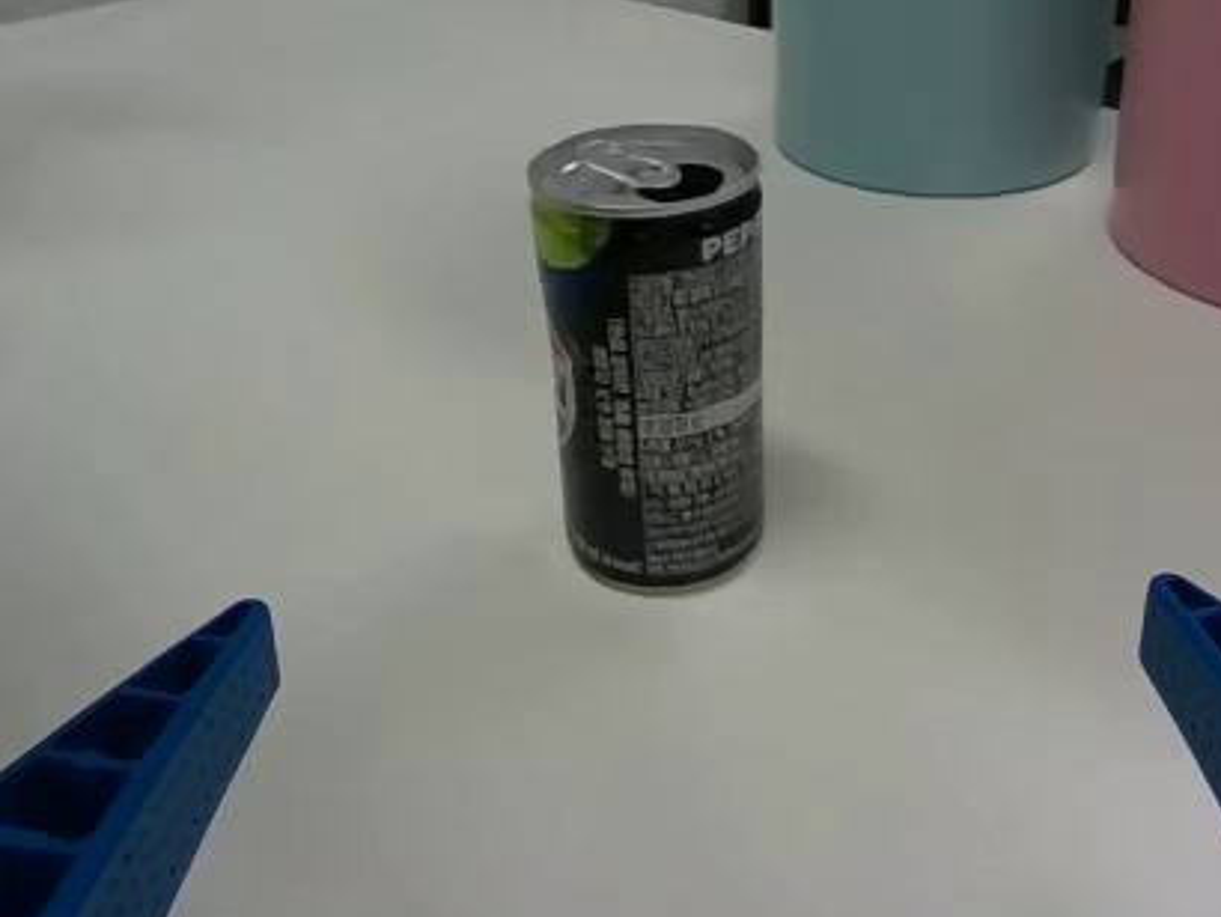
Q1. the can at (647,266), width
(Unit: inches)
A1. 1.9 in.

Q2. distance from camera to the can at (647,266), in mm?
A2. 245 mm.

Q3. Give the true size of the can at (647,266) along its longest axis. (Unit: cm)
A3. 11.1 cm.

